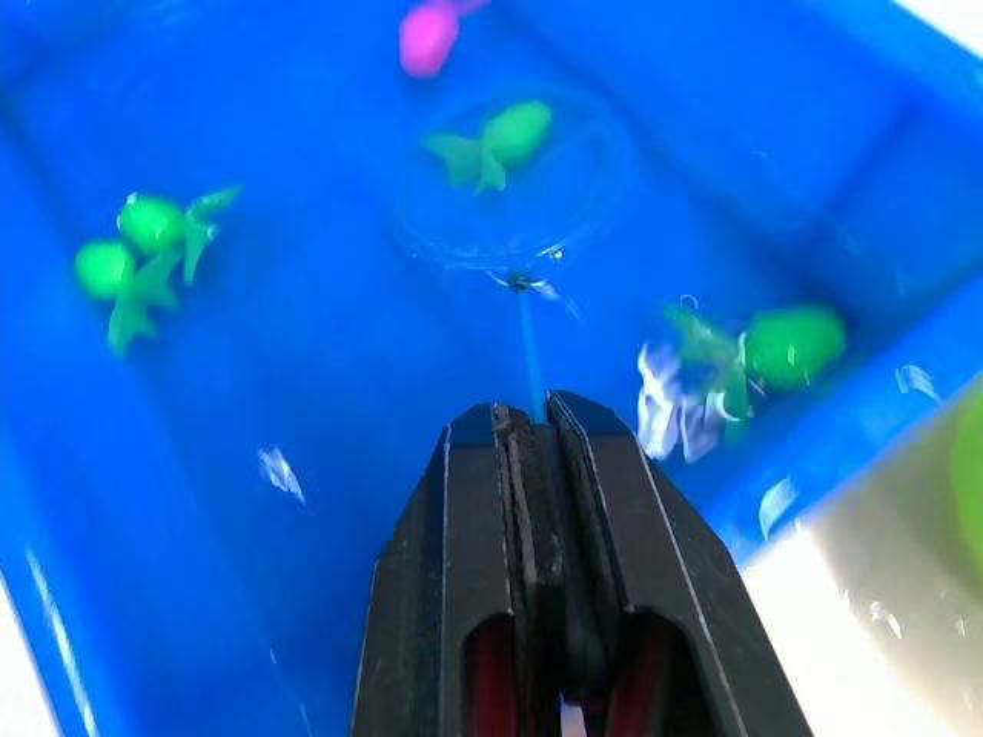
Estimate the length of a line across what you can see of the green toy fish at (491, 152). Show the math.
Physical size: about 3.2 cm
Edges: (448, 169), (546, 133)
Size in the image = sqrt((546 - 448)^2 + (169 - 133)^2) = 104 px
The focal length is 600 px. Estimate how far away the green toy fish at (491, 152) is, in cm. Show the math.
Distance from the camera = focal length * physical size / size in the image = 600 * 3.2 / 104 = 18.5 cm
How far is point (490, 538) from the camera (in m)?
0.06
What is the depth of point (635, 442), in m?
0.07
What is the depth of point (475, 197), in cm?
18.2
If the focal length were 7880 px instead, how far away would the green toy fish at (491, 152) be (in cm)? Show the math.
Distance from the camera = focal length * physical size / size in the image = 7880 * 3.2 / 104 = 242.5 cm
